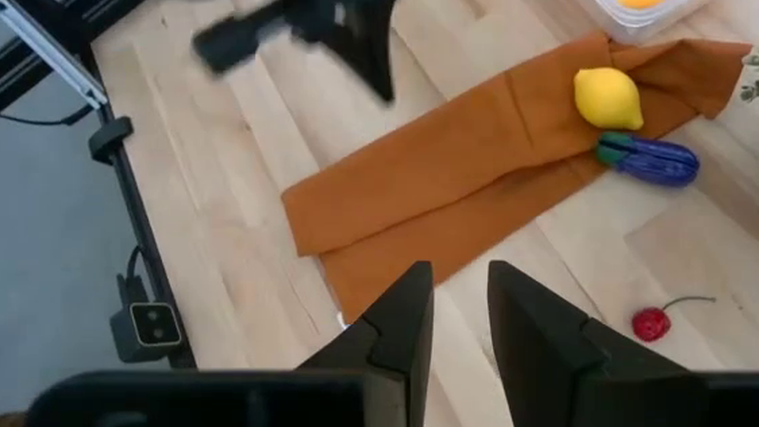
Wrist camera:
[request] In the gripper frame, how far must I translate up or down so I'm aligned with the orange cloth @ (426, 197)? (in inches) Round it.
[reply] 3 down
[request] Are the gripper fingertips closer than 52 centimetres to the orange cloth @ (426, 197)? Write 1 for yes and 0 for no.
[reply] 1
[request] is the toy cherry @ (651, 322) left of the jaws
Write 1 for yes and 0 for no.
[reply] 0
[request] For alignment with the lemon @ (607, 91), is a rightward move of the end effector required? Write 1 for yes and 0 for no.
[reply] 1
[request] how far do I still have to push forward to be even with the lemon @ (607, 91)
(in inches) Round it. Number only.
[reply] 10
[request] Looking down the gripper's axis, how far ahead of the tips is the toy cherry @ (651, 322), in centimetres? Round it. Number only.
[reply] 16
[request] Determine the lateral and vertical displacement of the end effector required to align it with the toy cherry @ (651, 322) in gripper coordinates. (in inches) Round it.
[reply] 6 right, 5 down
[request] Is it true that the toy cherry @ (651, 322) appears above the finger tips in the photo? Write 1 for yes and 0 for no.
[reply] 0
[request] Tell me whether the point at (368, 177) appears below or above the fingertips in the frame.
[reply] above
